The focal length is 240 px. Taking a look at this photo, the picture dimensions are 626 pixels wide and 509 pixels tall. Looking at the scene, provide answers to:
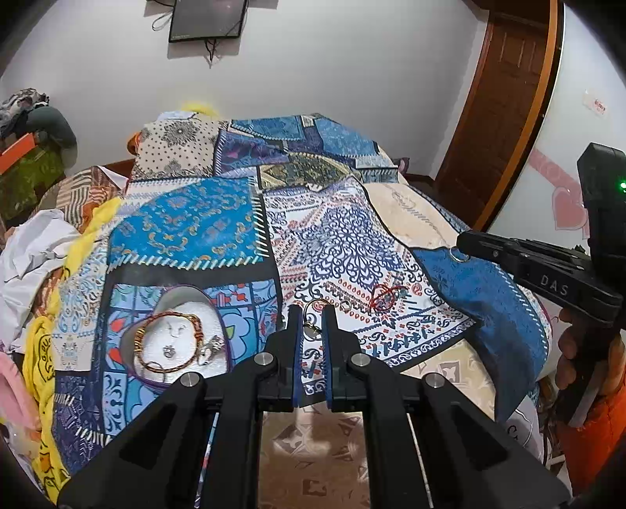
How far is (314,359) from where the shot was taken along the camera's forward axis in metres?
0.162

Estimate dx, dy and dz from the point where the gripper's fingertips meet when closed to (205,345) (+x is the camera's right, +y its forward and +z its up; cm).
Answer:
(-8.6, 3.8, -4.0)

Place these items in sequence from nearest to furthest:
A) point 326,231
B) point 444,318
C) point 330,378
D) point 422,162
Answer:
point 330,378 → point 444,318 → point 326,231 → point 422,162

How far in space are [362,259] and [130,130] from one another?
5.149 feet

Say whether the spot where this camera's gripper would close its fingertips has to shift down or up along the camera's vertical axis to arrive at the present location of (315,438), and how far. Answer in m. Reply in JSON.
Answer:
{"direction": "down", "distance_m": 0.084}

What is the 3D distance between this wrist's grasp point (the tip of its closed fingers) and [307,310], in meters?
0.068

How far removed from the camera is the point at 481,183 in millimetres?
1518

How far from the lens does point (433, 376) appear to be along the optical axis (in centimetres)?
6.5

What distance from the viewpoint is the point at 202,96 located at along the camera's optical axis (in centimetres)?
107.2

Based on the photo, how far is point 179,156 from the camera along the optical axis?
487mm

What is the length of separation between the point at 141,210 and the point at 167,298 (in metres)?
0.180

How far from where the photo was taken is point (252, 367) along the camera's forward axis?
73mm

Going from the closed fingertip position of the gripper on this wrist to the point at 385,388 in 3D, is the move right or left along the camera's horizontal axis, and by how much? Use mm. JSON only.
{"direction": "right", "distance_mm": 22}

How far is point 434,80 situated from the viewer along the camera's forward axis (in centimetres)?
138.1

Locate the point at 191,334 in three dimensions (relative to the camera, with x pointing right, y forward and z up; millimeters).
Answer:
(-102, 174, -69)

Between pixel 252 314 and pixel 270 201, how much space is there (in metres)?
0.186

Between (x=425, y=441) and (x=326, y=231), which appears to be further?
(x=326, y=231)

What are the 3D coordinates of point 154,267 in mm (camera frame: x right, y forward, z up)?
(-181, 229, -17)

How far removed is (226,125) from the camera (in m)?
0.615

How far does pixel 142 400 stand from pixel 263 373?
6.41 inches

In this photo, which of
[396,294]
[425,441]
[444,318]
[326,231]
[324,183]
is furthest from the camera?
[324,183]

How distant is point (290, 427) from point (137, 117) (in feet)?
5.291

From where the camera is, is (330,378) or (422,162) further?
(422,162)

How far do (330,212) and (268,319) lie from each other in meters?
0.165

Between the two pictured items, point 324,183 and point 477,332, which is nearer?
point 477,332

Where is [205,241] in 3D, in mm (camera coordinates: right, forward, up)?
(-137, 283, 13)

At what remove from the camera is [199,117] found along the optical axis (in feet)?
1.947
